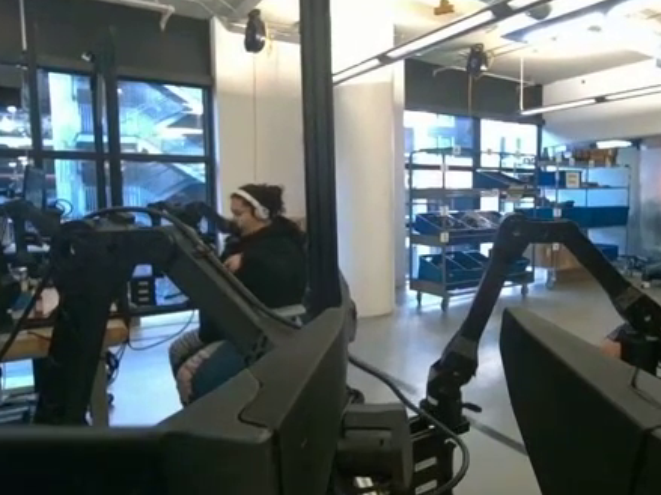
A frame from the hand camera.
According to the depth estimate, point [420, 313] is 5.02 metres from the camera.
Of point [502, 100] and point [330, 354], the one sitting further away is point [502, 100].
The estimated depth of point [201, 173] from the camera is 4.80 metres.
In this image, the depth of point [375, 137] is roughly 4.79 metres.
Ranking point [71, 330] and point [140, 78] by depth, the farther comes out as point [140, 78].
